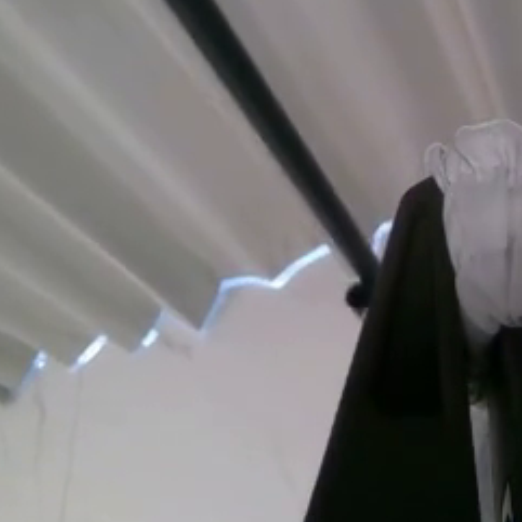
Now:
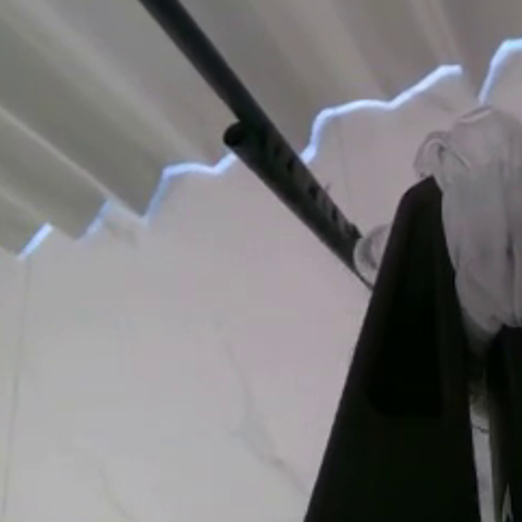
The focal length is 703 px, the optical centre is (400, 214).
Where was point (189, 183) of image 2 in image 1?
[246, 296]
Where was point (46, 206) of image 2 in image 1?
[99, 316]
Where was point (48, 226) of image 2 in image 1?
[102, 337]
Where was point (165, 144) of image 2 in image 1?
[221, 252]
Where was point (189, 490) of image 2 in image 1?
out of view
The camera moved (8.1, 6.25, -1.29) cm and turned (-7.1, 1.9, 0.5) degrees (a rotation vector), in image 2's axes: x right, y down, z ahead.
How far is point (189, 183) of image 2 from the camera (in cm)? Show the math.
In image 1: (246, 296)
Lens distortion: small
With the camera's turn undone = (246, 296) rotated by (7.1, -1.9, -0.5) degrees = (223, 210)
Shift in x = 223 - 189 = 34 px
Pixels from centre = 223 - 400 = -177 px
Depth = (focal length × move right - pixels from centre × move ahead) / shift = (703 × 8.1 - (-177) × (-1.29)) / 34 = (5694.3 - 228.33) / 34 = 5465.97 / 34 = 160.8 cm
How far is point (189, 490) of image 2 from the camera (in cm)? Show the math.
In image 1: out of view, so can't triangulate
Estimated depth ≈ 125.0 cm
